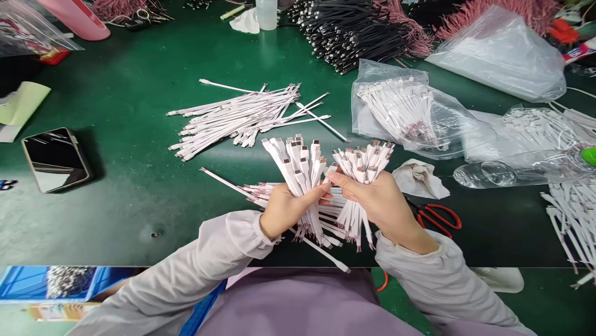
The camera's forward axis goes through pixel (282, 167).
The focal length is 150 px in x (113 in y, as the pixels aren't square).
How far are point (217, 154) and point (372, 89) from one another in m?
0.434

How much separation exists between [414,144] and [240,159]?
1.213 ft

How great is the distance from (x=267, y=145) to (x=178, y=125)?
0.270 metres

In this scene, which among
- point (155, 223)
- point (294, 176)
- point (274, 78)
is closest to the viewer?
point (294, 176)

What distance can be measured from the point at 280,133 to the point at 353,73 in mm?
360

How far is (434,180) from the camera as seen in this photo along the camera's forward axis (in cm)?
31.9

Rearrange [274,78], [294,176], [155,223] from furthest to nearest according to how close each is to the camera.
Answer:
[274,78] → [155,223] → [294,176]

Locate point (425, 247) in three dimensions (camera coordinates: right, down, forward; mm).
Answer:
(168, 124, 173)

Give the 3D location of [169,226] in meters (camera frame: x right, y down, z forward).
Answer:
(-0.203, 0.138, 0.261)

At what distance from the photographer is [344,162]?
7.69 inches

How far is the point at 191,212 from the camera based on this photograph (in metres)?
0.271

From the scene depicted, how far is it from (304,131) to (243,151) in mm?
155

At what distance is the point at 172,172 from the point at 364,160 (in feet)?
1.134

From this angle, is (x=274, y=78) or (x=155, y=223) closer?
(x=155, y=223)

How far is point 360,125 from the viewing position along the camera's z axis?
35.5 centimetres

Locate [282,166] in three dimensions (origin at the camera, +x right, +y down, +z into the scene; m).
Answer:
(-0.002, -0.003, 0.191)

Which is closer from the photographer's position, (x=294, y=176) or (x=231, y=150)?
(x=294, y=176)

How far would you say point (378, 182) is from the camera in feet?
0.604

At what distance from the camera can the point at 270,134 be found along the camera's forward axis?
1.135 ft

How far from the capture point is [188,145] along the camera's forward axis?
0.314 m

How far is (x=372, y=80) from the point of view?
410mm

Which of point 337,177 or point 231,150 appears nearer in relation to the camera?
point 337,177

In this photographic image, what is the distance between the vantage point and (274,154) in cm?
19.6
